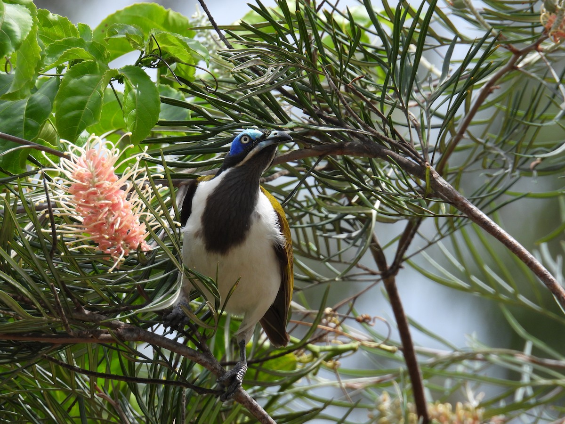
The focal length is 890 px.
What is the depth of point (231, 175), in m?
0.827
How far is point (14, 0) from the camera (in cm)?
64.9
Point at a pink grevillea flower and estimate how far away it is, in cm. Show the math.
Location: (102, 199)
Edge pixels: (80, 147), (125, 255)
Size in pixels = √((125 - 80)² + (255 - 147)²) = 117 px
Real size ≈ 8.2 cm
Distance from the camera = focal length × real size / size in pixels = 890 × 8.2 / 117 = 62.4 cm
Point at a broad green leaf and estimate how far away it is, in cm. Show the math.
Location: (81, 98)
Edge pixels: (62, 138), (96, 61)
Size in pixels = √((96 - 62)² + (138 - 61)²) = 84 px
Real size ≈ 6.2 cm
Distance from the camera = focal length × real size / size in pixels = 890 × 6.2 / 84 = 65.7 cm
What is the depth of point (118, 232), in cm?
62.6
